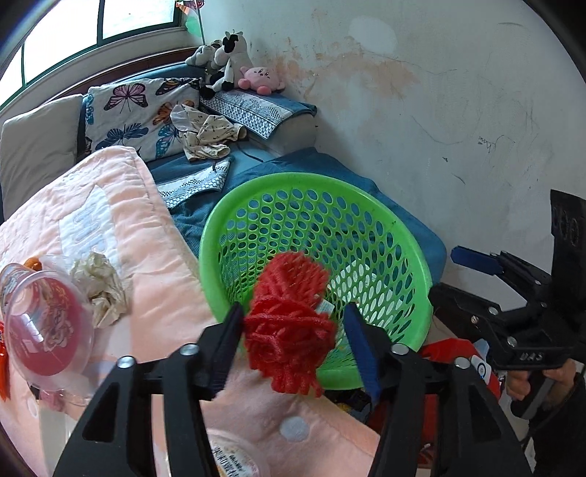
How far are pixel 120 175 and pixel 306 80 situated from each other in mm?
869

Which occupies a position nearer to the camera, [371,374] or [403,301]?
[371,374]

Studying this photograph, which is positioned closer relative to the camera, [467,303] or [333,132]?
[467,303]

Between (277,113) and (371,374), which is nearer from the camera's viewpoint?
(371,374)

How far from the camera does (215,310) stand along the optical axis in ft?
0.540

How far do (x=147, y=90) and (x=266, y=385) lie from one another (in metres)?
1.163

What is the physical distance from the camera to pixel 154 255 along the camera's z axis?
0.200 meters

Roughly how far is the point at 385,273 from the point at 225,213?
239mm

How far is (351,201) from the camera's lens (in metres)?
0.320

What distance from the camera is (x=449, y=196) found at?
64.6 cm

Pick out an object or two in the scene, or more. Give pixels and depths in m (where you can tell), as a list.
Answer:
- crumpled tissue (101, 284): 0.138 m
- pink quilt (121, 228): 0.213 m
- red foam net (291, 323)
- tipped red noodle cup (40, 323)
- round tub lid (234, 457)

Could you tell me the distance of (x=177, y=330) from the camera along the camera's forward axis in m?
0.163

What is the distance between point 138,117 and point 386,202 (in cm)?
111.3

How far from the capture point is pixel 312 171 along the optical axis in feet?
2.706

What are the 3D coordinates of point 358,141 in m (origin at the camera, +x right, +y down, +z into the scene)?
(0.265, -0.429, 0.799)

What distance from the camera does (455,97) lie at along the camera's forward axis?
1.438 feet

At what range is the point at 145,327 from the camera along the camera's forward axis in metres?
0.159

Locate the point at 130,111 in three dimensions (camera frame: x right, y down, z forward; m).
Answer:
(-0.704, -0.603, 0.654)
